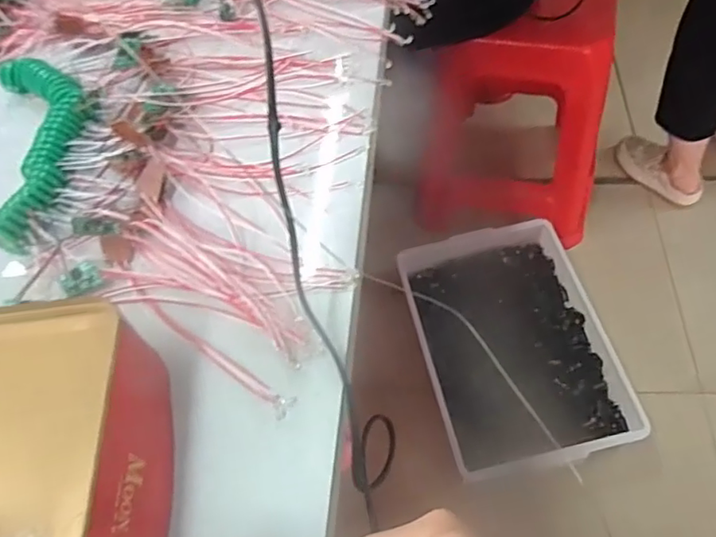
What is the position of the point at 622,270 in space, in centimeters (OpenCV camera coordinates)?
(57.2, 0.7, 118.6)

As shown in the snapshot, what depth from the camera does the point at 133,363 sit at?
31.2 centimetres

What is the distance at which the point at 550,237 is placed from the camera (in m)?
1.175

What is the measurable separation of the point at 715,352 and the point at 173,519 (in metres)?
1.157

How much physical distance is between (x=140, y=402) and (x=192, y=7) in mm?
426

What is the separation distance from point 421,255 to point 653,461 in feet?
1.930

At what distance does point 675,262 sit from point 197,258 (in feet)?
3.721

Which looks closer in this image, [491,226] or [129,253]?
[129,253]

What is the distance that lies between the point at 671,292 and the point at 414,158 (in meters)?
0.610

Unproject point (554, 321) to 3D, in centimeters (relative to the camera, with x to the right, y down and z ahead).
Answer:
(40.5, 10.9, 112.9)

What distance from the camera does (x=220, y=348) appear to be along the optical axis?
0.364m

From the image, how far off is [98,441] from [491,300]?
96.4cm

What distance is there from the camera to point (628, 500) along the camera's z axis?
962mm

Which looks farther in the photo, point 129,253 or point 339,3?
point 339,3

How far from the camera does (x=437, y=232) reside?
4.157 feet

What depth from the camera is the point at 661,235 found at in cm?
122.5

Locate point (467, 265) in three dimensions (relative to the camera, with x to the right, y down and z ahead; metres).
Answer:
(0.235, -0.005, 1.184)

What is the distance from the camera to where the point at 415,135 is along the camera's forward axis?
47.30 inches

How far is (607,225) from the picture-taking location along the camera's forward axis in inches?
48.00

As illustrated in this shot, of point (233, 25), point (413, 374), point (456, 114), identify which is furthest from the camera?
point (456, 114)

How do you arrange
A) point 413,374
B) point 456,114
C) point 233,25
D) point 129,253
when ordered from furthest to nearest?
point 456,114 > point 413,374 > point 233,25 > point 129,253

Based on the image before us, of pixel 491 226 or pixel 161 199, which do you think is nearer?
pixel 161 199

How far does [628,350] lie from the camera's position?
1128 millimetres
